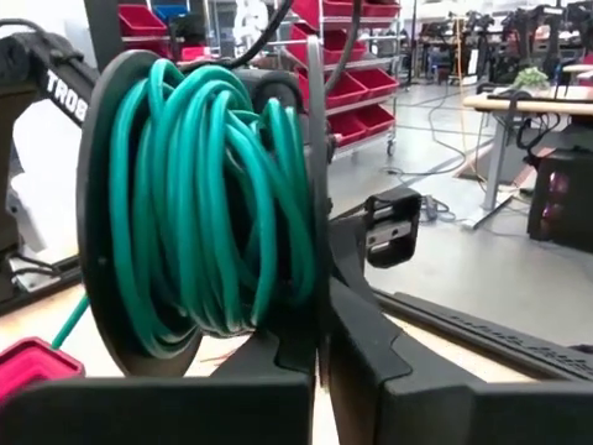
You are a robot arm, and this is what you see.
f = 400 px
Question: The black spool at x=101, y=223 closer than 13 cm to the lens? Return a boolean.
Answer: True

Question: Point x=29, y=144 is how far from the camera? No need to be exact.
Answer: About 161 cm.

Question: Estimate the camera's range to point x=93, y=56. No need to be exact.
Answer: Around 391 cm.

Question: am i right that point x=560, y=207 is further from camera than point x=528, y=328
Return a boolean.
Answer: True

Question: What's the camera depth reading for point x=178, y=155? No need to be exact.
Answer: Its depth is about 9 cm.

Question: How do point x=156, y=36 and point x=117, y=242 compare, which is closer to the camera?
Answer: The nearer one is point x=117, y=242.

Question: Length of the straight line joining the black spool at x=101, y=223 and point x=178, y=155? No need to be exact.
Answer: Straight line: 2 cm.

